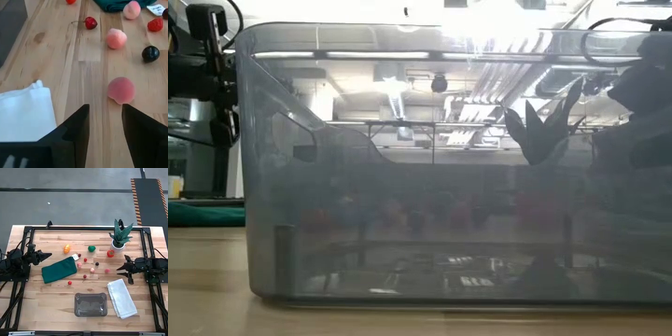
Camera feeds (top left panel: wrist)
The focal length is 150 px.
Prompt: How much jaw opening does the pink fruit @ (121,89) require? Give it in cm.
Response: 3.2 cm

